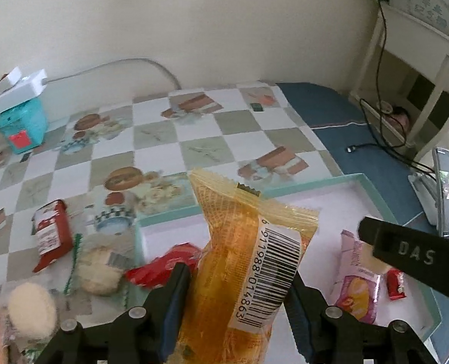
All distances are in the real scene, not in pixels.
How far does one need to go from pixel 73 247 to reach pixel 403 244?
11.25 inches

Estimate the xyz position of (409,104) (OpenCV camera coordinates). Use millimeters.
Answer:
(637, -298, 605)

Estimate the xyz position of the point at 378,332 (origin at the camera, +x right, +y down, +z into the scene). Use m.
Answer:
(0.056, 0.052, 0.057)

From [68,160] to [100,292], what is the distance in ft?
0.74

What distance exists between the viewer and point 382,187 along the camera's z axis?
0.32 m

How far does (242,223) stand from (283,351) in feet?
0.51

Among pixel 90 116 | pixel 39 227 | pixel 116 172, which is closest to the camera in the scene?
pixel 39 227

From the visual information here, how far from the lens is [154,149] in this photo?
32.3 cm

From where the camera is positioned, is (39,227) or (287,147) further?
(287,147)

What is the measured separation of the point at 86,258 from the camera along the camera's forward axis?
0.633 ft

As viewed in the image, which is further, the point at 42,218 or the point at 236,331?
the point at 42,218

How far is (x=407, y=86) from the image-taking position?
58.9cm

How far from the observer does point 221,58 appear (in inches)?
16.54

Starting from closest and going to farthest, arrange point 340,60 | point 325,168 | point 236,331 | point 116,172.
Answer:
1. point 236,331
2. point 116,172
3. point 325,168
4. point 340,60

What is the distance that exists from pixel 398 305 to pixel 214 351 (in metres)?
0.25

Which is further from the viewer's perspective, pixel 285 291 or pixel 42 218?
pixel 42 218

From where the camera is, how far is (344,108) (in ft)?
1.52

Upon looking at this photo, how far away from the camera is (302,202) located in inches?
10.89

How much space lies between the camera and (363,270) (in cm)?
18.4

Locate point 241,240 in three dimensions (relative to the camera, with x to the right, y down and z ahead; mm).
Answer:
(7, 24, 94)

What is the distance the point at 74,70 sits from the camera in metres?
0.32

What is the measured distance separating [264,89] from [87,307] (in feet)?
1.50

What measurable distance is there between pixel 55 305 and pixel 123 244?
0.342 ft
